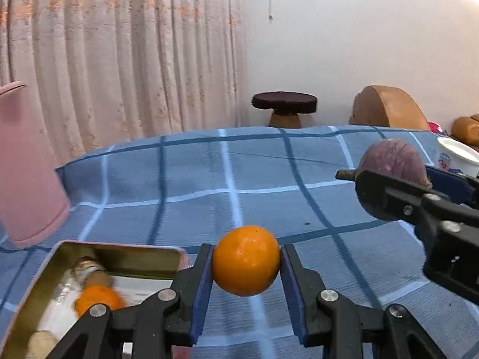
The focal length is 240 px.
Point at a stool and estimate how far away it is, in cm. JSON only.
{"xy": [288, 104], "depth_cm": 190.5}
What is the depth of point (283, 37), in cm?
208.4
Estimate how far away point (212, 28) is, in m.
1.676
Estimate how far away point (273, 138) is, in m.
0.387
